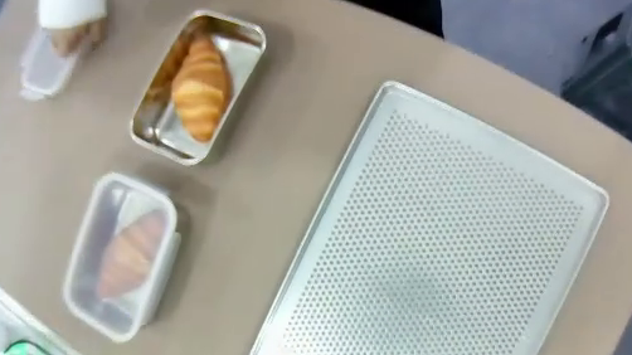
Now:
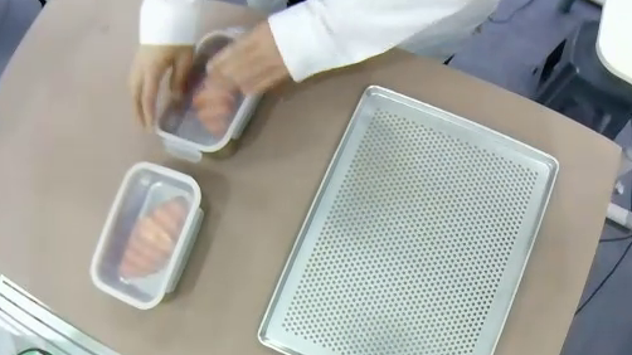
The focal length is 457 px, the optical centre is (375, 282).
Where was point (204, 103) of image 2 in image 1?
[186, 100]
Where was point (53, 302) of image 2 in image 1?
[35, 310]
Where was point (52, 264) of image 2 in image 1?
[32, 269]
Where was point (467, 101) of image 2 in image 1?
[506, 108]
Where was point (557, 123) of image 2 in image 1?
[611, 145]
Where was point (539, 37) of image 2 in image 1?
[591, 3]
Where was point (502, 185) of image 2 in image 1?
[538, 219]
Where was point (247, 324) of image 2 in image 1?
out of view
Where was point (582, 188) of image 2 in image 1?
[630, 228]
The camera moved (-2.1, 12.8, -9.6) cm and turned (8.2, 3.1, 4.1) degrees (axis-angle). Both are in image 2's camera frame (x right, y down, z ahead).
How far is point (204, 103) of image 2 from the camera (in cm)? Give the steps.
Same point in image 1: (186, 100)
Lens distortion: too large to triangulate
Depth by eye: about 60.6 cm
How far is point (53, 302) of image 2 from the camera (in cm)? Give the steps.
Same point in image 1: (35, 310)
Lens distortion: too large to triangulate
Depth by eye: about 62.4 cm
